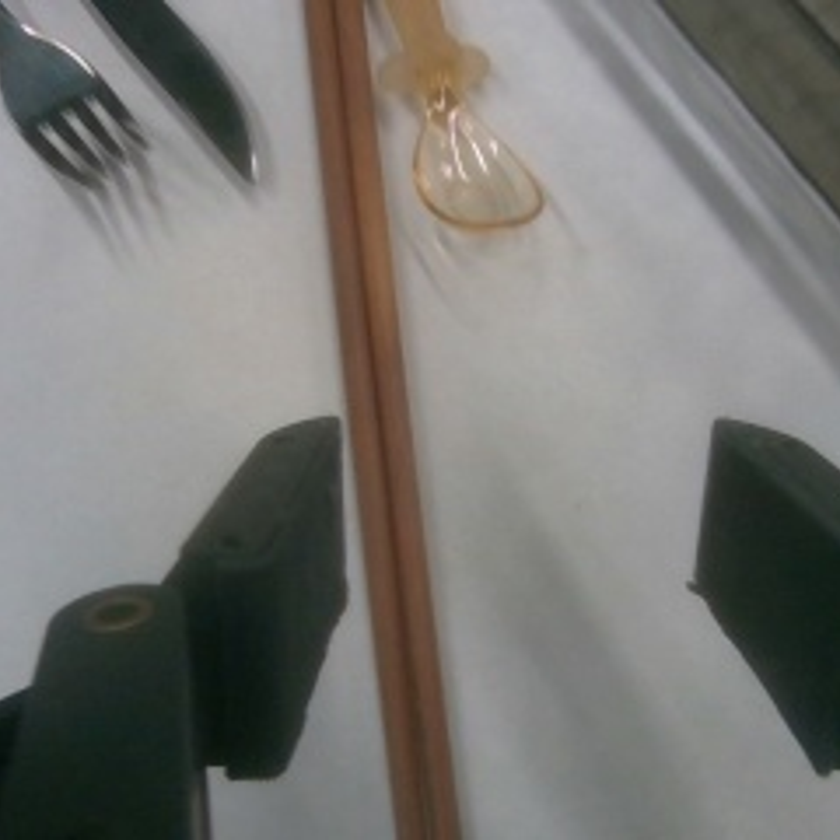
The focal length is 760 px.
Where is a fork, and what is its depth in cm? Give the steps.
Pixel: (54, 92)
Opposite edges: (7, 111), (76, 53)
Apparent span = √((76 - 7)² + (111 - 53)²) = 90 px
Real span ≈ 2.3 cm
Distance from the camera = focal length · real span / apparent span = 760 · 2.3 / 90 = 19.4 cm
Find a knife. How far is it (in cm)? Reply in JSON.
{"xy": [183, 82], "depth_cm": 18.8}
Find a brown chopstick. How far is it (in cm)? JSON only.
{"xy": [411, 691], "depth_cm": 14.7}
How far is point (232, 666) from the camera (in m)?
0.07
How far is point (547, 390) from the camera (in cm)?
16.5
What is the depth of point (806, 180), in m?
0.18
